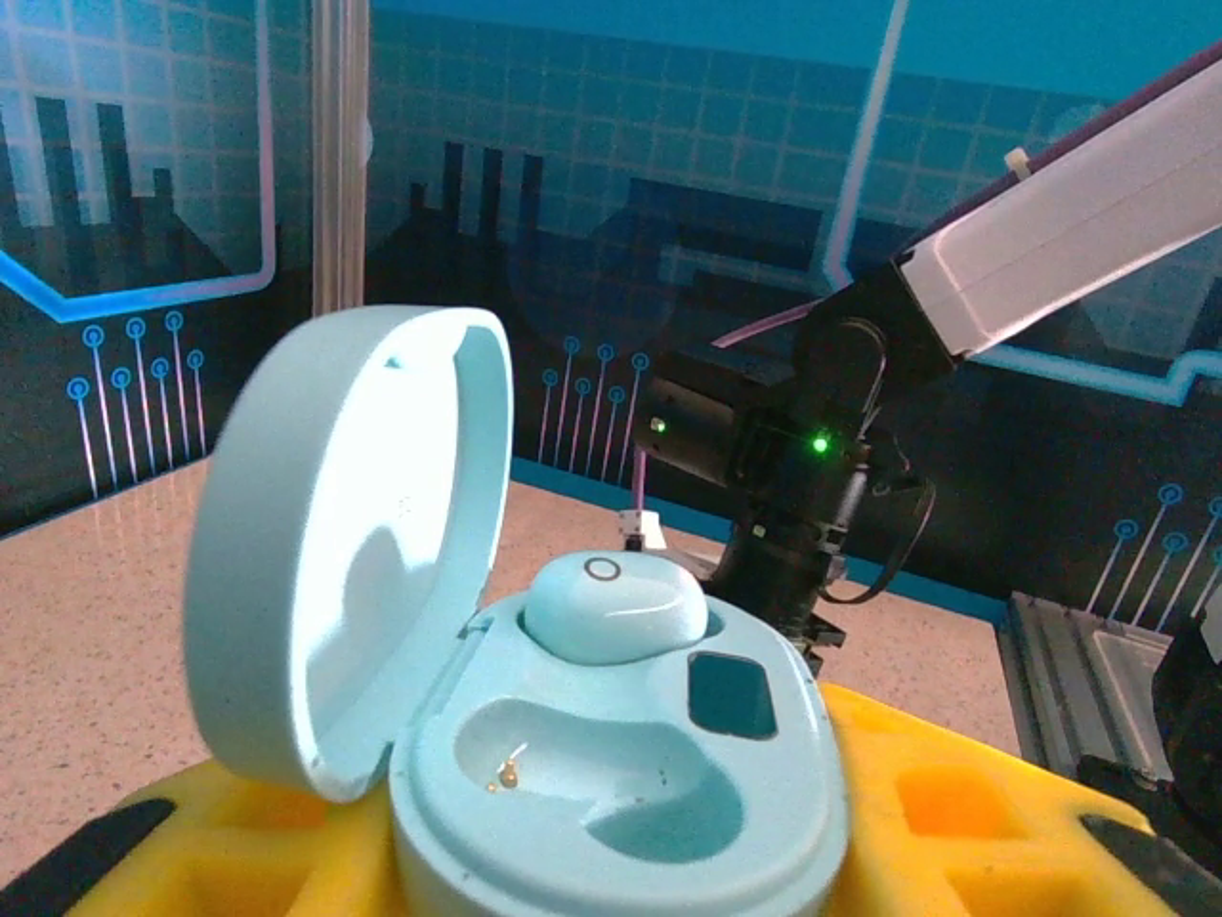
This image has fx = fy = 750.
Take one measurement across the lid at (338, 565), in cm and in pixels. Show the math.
Real span ≈ 4.6 cm
Edges: (288, 783), (398, 306)
Span in pixels = sqrt((398 - 288)^2 + (783 - 306)^2) = 490 px
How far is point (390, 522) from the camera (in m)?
0.101
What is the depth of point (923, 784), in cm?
7.6
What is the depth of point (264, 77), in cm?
66.5
